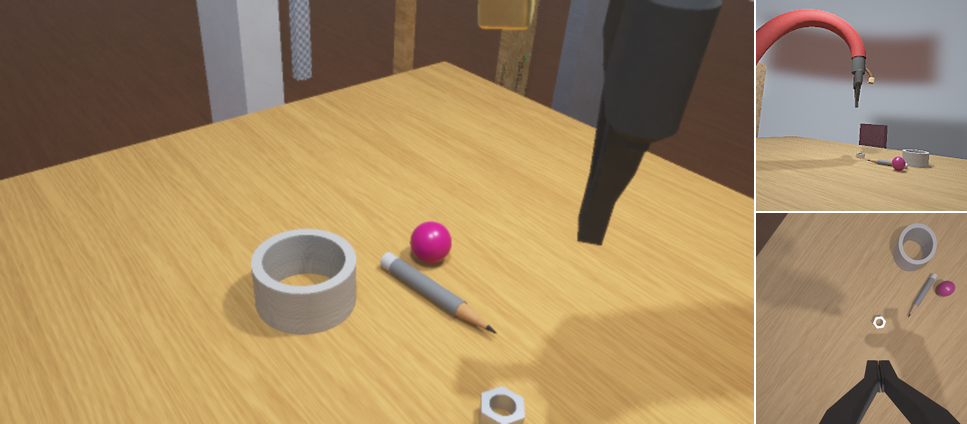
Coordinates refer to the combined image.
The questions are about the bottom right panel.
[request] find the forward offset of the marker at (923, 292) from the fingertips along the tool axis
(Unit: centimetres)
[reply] 19.9
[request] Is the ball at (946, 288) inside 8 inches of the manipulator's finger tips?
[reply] No
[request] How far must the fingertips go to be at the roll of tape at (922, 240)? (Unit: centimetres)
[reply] 34.2
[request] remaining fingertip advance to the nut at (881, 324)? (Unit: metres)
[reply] 0.197
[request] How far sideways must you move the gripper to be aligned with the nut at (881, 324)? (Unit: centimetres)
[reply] right 2.7
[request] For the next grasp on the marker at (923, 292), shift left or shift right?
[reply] right
